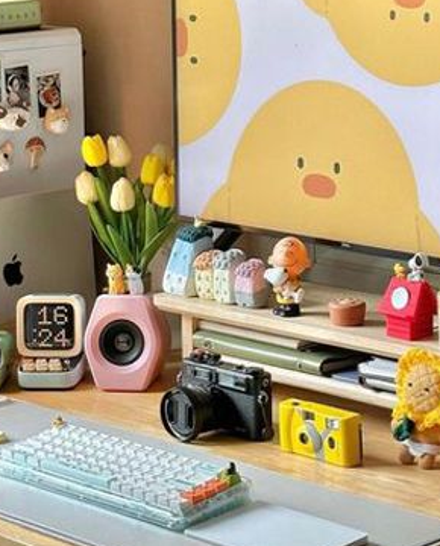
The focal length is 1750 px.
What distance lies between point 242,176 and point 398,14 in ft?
1.20

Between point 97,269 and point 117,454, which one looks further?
point 97,269

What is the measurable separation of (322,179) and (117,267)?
1.06 feet

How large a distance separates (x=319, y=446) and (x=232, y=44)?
626 mm

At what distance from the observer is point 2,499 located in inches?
78.1

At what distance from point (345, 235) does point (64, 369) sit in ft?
1.42

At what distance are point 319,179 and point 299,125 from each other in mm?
80

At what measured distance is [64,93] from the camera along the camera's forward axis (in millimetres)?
2710

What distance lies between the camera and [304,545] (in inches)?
71.9

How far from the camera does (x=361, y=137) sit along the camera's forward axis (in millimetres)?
2318

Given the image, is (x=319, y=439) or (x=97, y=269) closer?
(x=319, y=439)

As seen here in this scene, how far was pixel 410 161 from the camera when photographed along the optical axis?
227 centimetres

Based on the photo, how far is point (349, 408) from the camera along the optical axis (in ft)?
7.76

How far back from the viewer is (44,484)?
79.6 inches

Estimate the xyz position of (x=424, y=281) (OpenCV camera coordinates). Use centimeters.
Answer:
(26, 1, 221)

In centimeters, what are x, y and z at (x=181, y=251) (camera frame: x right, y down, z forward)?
(-5, -3, 245)

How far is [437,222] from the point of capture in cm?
226

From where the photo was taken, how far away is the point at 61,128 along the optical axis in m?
2.69

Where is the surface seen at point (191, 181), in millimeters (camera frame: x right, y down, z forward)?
(-41, -134, 2556)

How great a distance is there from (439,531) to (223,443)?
0.41 meters

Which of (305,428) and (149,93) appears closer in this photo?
(305,428)
